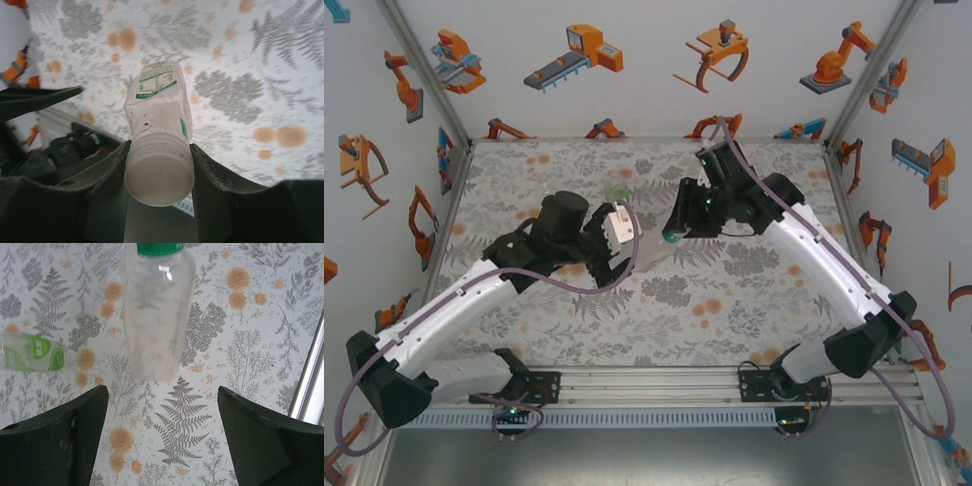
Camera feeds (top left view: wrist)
Question: depth of the spot at (206, 126)
[A] 10 in
[B] 4 in
[C] 6 in
[D] 16 in
Answer: [D]

Question: How far from the camera would you say the spot at (250, 79) is?
[A] 1 in
[B] 13 in
[C] 3 in
[D] 6 in
Answer: [B]

Question: How far is the spot at (209, 133) from where the picture was taken?
[A] 32 in
[B] 16 in
Answer: [B]

Question: farther from camera: the spot at (171, 42) than the spot at (44, 118)?
[A] Yes
[B] No
Answer: [B]

Question: Is it more than 1 in from the camera to the spot at (232, 233)?
[A] Yes
[B] No
Answer: [A]

Question: Report the depth value at the spot at (210, 175).
[A] 5 in
[B] 3 in
Answer: [B]

Question: Give the 3D distance separating the spot at (206, 126) and the spot at (171, 42).
[A] 13 in
[B] 23 in
[C] 42 in
[D] 7 in
Answer: [D]

